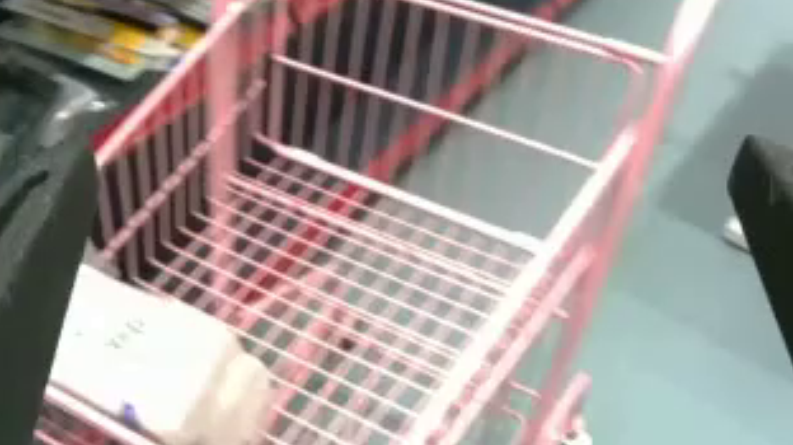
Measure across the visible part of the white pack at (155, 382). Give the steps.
Actual size ~ 7.9 cm
Opposite edges: (133, 429), (193, 308)
Size in the image = sqrt((193 - 133)**2 + (429 - 308)**2) = 135 px
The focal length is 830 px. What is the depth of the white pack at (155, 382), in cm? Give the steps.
Depth = focal length * actual size / size in the image = 830 * 7.9 / 135 = 48.6 cm
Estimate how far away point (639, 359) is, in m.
1.31
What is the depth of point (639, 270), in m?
1.43
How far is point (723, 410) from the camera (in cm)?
125.0
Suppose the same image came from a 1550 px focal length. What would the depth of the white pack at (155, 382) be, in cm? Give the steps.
Depth = focal length * actual size / size in the image = 1550 * 7.9 / 135 = 90.7 cm
